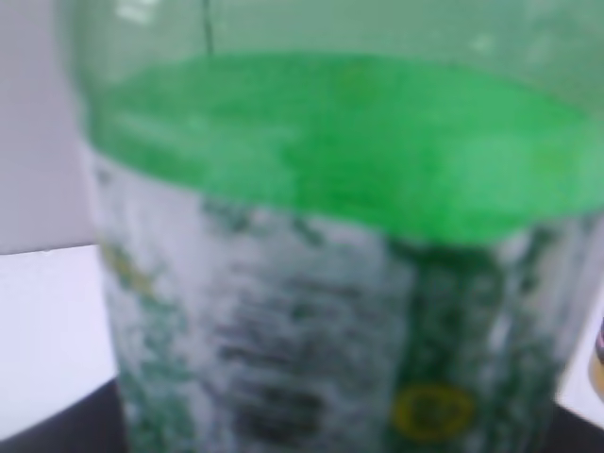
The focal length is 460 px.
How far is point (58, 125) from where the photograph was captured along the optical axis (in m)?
0.293

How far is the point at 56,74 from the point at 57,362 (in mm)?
169

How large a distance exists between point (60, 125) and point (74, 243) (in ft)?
0.270

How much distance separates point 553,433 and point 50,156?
315mm

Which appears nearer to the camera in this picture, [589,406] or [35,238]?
[589,406]

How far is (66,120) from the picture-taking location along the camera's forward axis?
29.2 cm

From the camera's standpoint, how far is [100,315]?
239 millimetres

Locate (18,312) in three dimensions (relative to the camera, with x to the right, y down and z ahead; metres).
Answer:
(-0.147, 0.051, 0.238)

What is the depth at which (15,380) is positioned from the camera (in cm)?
20.1

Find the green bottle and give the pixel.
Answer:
(330, 264)

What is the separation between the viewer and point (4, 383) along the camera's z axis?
199mm

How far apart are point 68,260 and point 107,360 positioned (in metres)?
0.092

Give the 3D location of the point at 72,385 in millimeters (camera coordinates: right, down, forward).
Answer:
(-100, 74, 200)

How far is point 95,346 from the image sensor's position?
0.219m

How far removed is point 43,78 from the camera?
27.8cm

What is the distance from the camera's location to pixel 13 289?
254 millimetres

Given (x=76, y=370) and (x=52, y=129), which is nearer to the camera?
(x=76, y=370)

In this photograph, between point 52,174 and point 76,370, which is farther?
point 52,174
